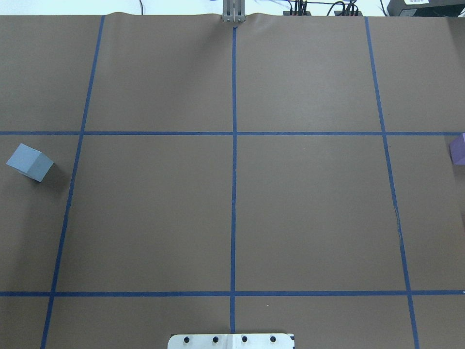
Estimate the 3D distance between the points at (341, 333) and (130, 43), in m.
0.952
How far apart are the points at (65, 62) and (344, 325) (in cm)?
100.9
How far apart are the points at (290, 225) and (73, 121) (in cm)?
63.0
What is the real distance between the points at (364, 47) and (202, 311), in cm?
85.9
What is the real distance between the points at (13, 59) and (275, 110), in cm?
76.6
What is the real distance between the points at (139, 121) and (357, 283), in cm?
67.7
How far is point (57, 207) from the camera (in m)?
0.823
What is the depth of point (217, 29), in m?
1.021
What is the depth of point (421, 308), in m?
0.752
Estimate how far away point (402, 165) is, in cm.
87.0
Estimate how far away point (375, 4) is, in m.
1.208
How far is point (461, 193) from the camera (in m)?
0.851
